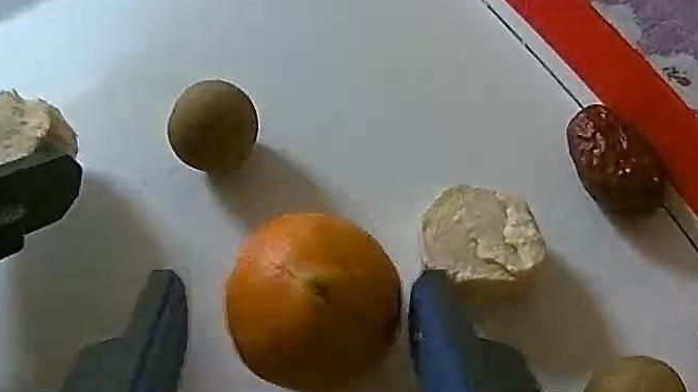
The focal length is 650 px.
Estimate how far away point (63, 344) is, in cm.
14.1
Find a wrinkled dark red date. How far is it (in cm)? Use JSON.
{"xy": [615, 159], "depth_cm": 13.7}
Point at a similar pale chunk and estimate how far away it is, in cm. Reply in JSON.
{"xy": [481, 233], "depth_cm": 13.0}
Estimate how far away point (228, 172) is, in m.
0.151
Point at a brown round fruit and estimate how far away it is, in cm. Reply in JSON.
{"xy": [213, 124], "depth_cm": 14.4}
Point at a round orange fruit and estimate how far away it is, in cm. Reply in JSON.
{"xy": [312, 301], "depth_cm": 10.4}
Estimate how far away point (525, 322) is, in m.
0.131
